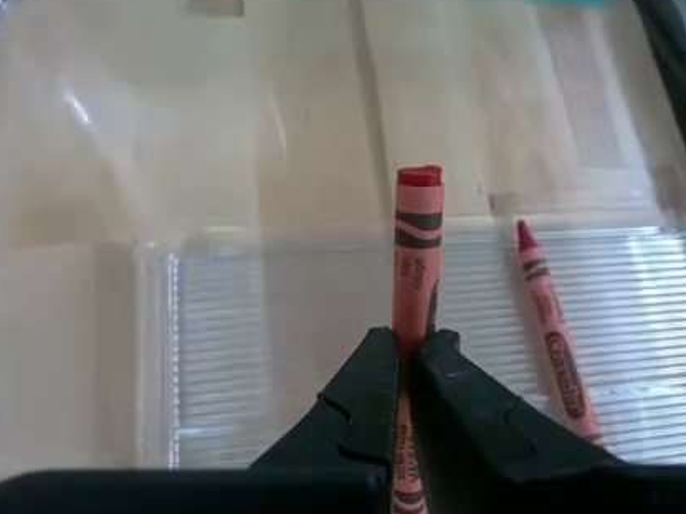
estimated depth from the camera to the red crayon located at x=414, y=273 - 10.0 cm
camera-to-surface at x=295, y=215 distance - 19.5 cm
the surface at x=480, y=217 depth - 20.5 cm
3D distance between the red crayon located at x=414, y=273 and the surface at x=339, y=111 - 12.9 cm
